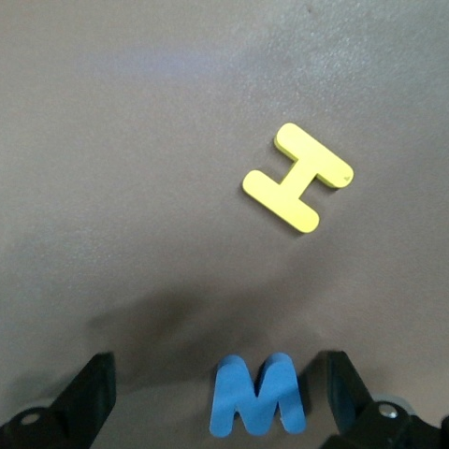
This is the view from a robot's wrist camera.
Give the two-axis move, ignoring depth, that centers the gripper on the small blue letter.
7 mm to the right, 4 mm down
